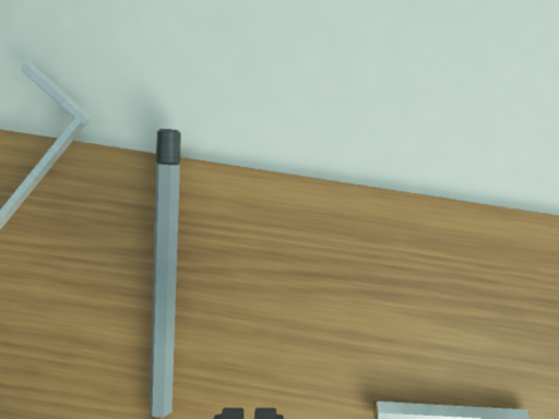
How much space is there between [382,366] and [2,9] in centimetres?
17.9

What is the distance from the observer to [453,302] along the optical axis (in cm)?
15.4

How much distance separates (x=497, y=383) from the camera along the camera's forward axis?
15.7 cm

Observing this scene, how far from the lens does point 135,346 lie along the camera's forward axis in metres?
0.161

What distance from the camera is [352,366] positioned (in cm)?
15.8

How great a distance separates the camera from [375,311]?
0.510ft

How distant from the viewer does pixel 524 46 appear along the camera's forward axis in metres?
0.145

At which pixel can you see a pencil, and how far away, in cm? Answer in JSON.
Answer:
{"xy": [165, 271], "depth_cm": 14.9}

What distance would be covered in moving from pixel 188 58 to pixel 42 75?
0.158 ft

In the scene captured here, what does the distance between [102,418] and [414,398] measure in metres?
0.114

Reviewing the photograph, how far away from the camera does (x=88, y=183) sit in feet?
0.506

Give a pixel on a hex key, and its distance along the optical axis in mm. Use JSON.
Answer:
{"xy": [55, 148], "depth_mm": 149}

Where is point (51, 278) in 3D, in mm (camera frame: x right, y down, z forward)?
(-81, 25, 159)

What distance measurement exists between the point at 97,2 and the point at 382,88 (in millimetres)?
99

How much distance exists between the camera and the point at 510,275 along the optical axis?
15.2 centimetres

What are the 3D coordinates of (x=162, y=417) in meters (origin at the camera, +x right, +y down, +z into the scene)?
(-0.041, 0.073, 0.157)
